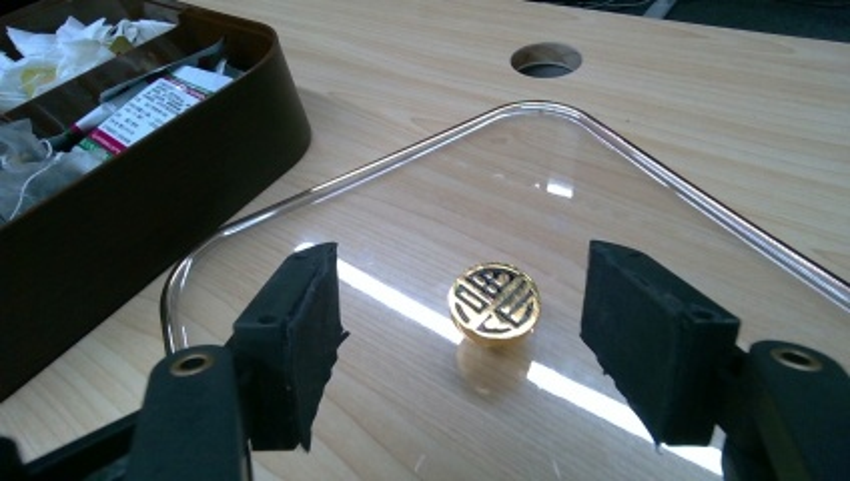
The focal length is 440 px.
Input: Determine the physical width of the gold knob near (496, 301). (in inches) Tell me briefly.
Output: The gold knob near (496, 301) has a width of 1.3 inches.
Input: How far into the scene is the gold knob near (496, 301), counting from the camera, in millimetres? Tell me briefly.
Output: Measured from the camera, the gold knob near (496, 301) is 158 millimetres away.
